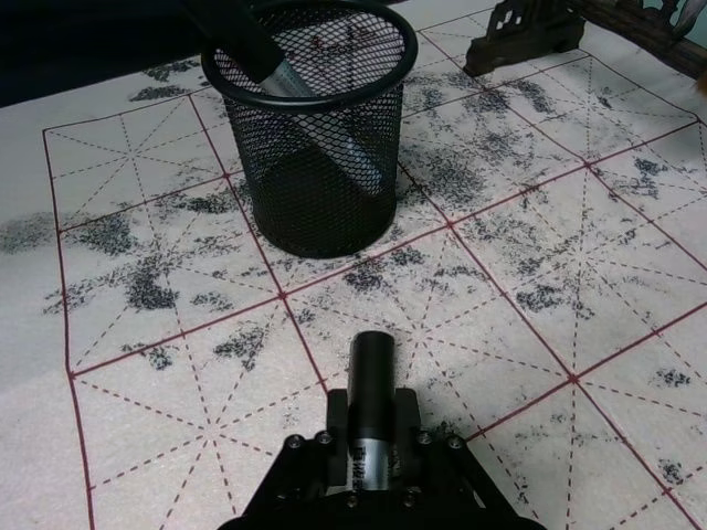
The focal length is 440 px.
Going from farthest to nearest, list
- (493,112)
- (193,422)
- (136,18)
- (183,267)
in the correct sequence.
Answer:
(136,18) > (493,112) > (183,267) > (193,422)

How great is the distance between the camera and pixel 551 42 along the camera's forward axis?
1.122 ft

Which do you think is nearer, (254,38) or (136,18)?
(254,38)

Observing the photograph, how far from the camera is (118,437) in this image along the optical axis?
0.605 ft

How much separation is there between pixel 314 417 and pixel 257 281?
0.079m

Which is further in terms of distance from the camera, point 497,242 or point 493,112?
point 493,112

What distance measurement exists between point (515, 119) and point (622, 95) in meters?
0.088

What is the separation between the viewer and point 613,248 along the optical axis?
23.5 centimetres

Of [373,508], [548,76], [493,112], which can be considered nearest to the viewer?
[373,508]

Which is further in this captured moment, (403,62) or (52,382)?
(52,382)

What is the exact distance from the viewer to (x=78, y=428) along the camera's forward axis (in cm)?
18.7

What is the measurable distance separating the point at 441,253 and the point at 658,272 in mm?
113

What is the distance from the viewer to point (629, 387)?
192 mm

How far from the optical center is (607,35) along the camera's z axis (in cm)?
36.7

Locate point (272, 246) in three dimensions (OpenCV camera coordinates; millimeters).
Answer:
(-44, -10, 244)

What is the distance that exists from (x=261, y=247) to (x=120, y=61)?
25.0cm

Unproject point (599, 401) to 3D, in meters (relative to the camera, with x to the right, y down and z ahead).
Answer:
(0.109, 0.060, 0.189)

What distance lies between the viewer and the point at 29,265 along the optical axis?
0.239 metres

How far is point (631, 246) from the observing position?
0.773 feet

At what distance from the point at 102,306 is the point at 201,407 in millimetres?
82

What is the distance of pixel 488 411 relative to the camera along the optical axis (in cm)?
18.8

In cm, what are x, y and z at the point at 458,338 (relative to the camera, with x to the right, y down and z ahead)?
(5.2, 3.5, 20.8)

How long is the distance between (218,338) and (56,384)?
0.075 metres
